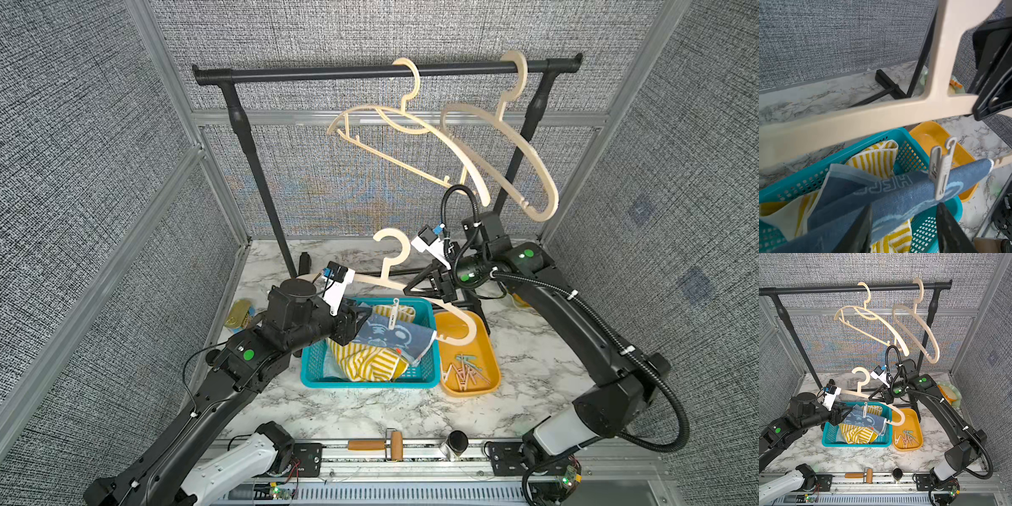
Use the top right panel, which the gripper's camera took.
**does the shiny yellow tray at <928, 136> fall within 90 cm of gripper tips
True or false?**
true

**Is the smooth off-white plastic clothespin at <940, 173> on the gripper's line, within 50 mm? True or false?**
true

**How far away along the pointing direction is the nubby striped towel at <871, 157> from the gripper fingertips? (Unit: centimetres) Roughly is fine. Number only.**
21

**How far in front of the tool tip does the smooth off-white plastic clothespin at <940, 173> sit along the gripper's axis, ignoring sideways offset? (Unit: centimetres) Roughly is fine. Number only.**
4

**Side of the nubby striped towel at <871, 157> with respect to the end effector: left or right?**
left

